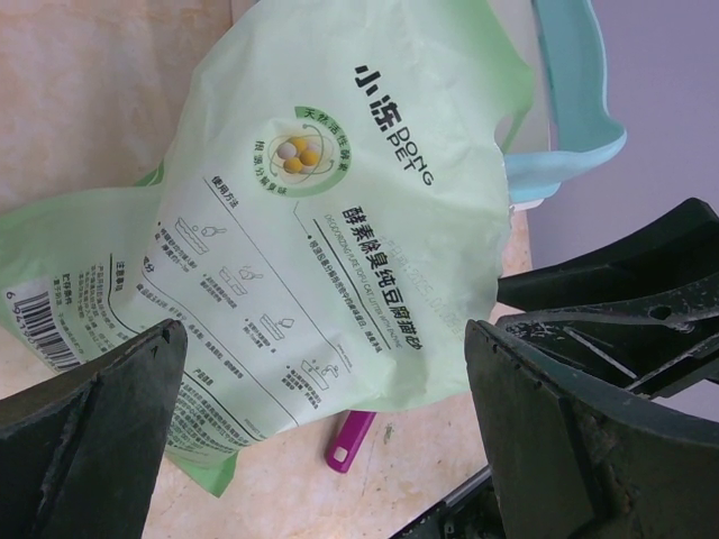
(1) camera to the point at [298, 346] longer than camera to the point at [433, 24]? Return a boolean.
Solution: true
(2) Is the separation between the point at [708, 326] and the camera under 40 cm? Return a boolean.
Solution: true
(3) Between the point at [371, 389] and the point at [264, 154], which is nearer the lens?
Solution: point at [264, 154]
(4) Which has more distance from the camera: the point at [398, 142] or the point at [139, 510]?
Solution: point at [398, 142]
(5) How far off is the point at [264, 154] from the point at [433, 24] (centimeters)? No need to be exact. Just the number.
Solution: 10
